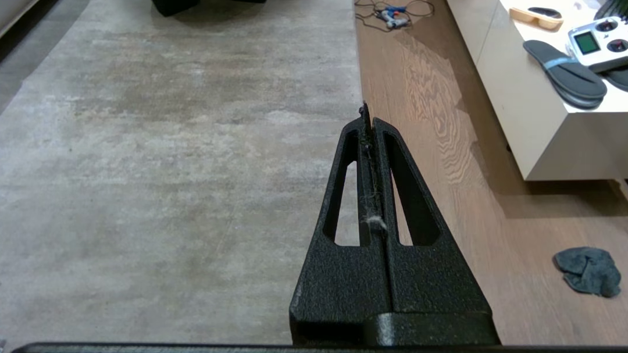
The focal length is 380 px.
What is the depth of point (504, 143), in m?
1.386
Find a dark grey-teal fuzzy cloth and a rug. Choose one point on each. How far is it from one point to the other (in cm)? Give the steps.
Dark grey-teal fuzzy cloth: pixel (585, 264), depth ~ 103.6 cm
Rug: pixel (149, 162), depth ~ 130.3 cm
Offset in the image plane ~ 137.8 cm
Depth offset = 130.3 - 103.6 = 26.7 cm
Total distance = sqrt(offset in the image plane**2 + depth offset**2) = sqrt(137.8**2 + 26.7**2) = 140.4 cm
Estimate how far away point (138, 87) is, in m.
1.555
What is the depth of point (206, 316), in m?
0.986
